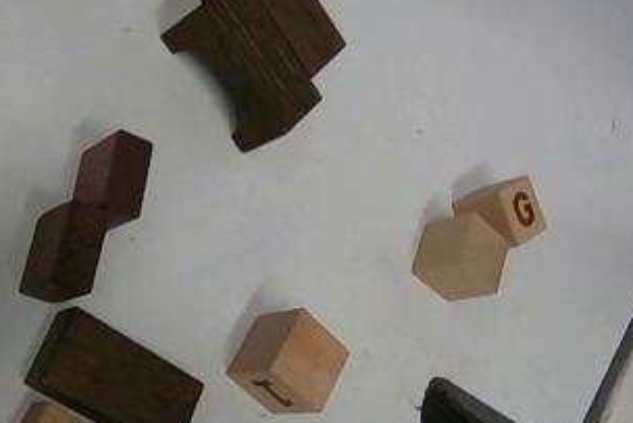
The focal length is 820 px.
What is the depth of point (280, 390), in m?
0.313
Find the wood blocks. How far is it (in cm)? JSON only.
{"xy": [107, 380], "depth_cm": 28.0}
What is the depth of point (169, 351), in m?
0.312
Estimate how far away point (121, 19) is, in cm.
32.0
